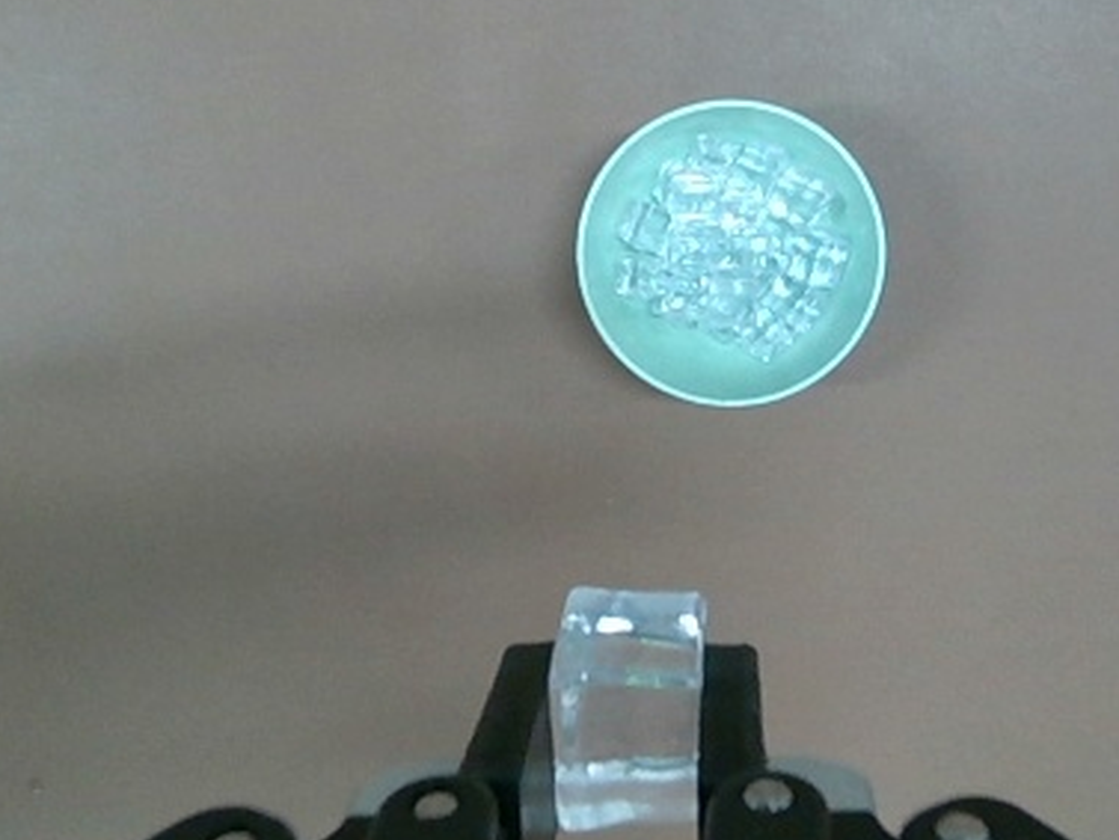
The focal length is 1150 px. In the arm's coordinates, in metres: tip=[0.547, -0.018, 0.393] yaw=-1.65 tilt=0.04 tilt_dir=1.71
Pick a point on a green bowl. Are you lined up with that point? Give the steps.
Green bowl: pixel (675, 357)
Spot straight below the gripper: (628, 707)
Offset right in the picture ≈ -0.016 m, ignoring height (the point only appears right of the landing spot because of the viewpoint)
Offset up in the picture ≈ -0.018 m, ignoring height (the point only appears above the landing spot because of the viewpoint)
Picture right, in the arm's axes = (cos(yaw), sin(yaw)) = (cos(-1.65), sin(-1.65)) = (-0.079, -0.997)
Picture up, in the arm's axes = (-sin(yaw), cos(yaw)) = (0.997, -0.079)
Move = offset right × picture right + offset up × picture up = -0.016 × (-0.079, -0.997) + (-0.018) × (0.997, -0.079) = (-0.017, 0.017) m
Target = tip + move = (0.547, -0.018) + (-0.017, 0.017) = (0.530, -0.001) m
Length of the move = √((-0.017)² + 0.017²) = 0.024 m
Lined up (within 0.02 m)? 0.024 ≥ 0.02, so no
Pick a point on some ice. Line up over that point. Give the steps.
Ice: pixel (627, 654)
Spot straight below the gripper: (628, 707)
Offset right in the picture ≈ 0.002 m
Offset up in the picture ≈ 0.015 m
Picture right, in the arm's axes = (cos(yaw), sin(yaw)) = (cos(-1.65), sin(-1.65)) = (-0.079, -0.997)
Picture up, in the arm's axes = (-sin(yaw), cos(yaw)) = (0.997, -0.079)
Move = offset right × picture right + offset up × picture up = 0.002 × (-0.079, -0.997) + 0.015 × (0.997, -0.079) = (0.015, -0.003) m
Target = tip + move = (0.547, -0.018) + (0.015, -0.003) = (0.562, -0.021) m
Length of the move = √(0.015² + (-0.003)²) = 0.015 m
Lined up already (within 0.02 m)? 0.015 < 0.02, so yes
